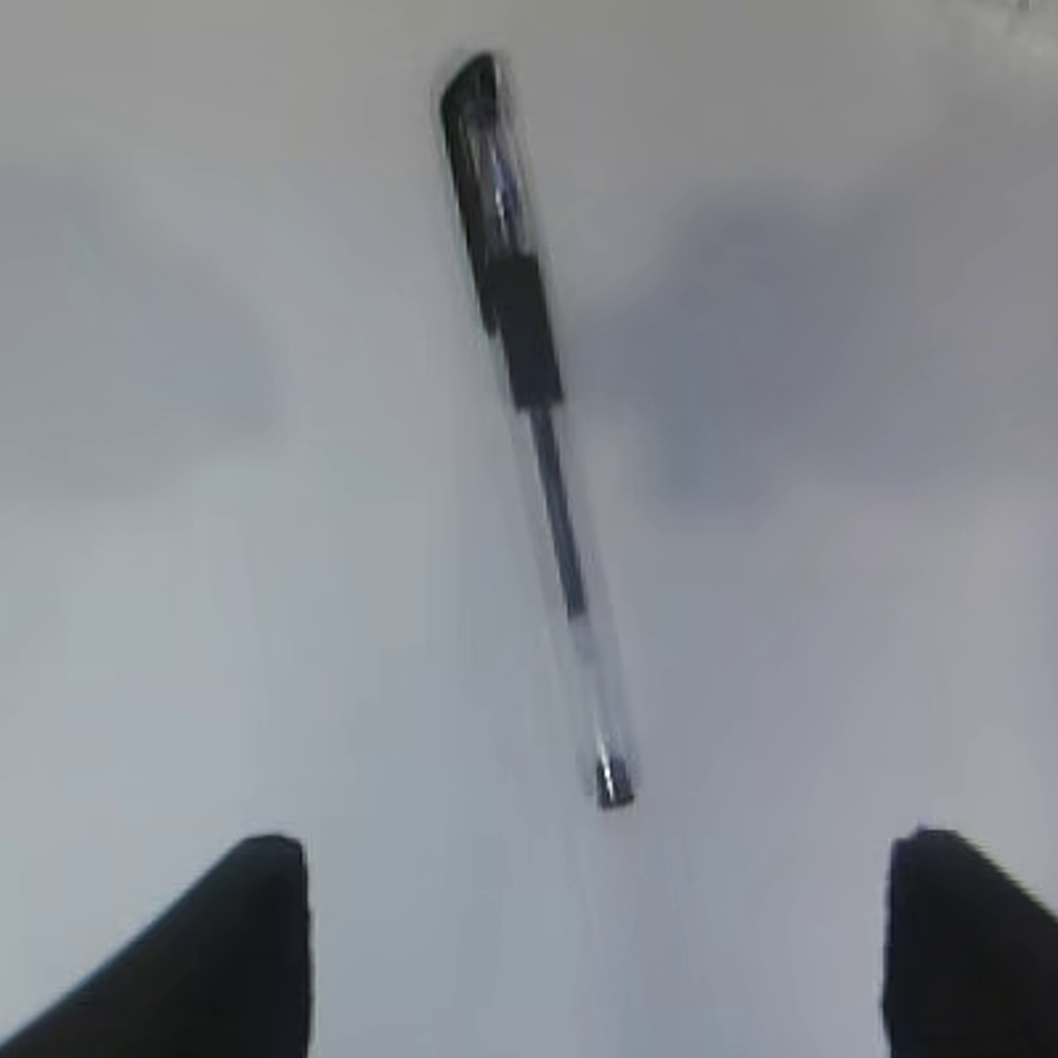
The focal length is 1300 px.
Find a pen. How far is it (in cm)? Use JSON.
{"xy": [489, 181], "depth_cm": 26.3}
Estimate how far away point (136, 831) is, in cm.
26.4
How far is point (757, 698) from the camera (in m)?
0.28
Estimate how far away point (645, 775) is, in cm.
27.9
